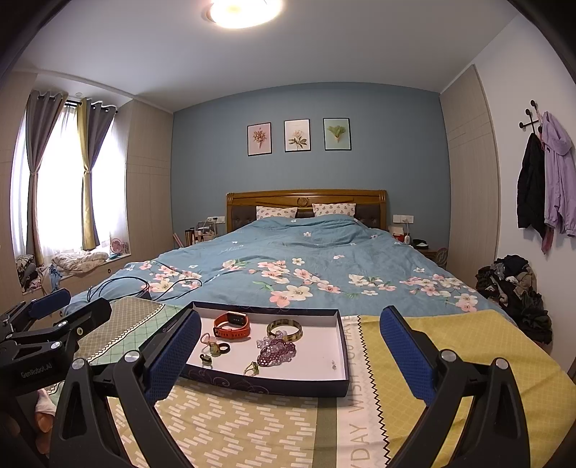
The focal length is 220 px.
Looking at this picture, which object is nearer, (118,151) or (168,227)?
(118,151)

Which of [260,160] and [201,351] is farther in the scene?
[260,160]

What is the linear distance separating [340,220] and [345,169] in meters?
0.68

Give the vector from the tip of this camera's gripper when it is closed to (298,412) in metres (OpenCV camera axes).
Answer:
(0.009, 0.151, 0.075)

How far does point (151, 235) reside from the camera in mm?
2424

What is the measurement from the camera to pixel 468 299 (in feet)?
1.89

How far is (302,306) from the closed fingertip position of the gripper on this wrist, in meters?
0.50

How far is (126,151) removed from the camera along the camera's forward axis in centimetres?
184.4

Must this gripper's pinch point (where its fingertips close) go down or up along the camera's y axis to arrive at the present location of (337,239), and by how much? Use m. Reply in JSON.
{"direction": "up", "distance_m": 0.117}

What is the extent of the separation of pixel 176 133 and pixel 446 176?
142.53 inches

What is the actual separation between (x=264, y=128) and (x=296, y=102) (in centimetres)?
50.9

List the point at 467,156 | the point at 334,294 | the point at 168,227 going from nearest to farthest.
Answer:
1. the point at 334,294
2. the point at 467,156
3. the point at 168,227

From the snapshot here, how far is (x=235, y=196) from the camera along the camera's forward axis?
2.52m

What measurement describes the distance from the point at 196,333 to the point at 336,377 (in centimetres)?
23.4

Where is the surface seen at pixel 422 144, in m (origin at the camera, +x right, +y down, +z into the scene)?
(1.552, -1.217, 2.025)

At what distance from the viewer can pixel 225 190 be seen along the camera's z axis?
2.59m

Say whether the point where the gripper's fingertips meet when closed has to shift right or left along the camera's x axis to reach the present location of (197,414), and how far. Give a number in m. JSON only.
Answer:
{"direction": "left", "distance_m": 0.107}

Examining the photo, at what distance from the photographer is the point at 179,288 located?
83.9cm

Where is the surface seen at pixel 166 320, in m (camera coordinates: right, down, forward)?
(-0.256, 0.149, 0.392)

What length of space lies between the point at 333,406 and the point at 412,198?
2.51 metres

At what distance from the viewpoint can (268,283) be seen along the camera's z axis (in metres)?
0.73

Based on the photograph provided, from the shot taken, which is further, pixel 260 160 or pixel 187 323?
pixel 260 160

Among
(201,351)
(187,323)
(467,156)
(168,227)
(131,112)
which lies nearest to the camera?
(187,323)

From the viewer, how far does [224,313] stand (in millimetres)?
418

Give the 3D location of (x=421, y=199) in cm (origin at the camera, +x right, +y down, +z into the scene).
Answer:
(151.0, -57.4, 216.8)

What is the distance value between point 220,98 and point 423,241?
3.12 metres

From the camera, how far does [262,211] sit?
2342 millimetres
